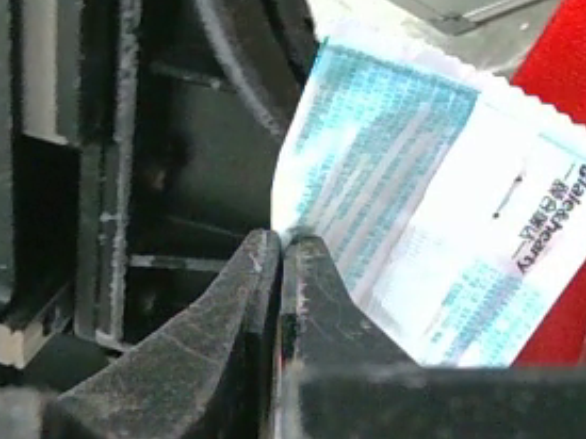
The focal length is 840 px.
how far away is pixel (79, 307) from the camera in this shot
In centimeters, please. 17.1 centimetres from the camera.
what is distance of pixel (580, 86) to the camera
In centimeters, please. About 14.8 centimetres.
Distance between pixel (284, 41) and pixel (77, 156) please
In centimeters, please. About 4.5 centimetres.
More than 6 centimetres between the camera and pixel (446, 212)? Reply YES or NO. YES
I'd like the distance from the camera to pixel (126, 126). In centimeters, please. 14.9 centimetres from the camera.
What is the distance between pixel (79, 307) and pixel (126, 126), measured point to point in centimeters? ~4.2 centimetres
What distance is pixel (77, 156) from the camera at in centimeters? Maybe 15.9 centimetres.
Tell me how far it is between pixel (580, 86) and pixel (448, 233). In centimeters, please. About 3.6 centimetres, straight-line.
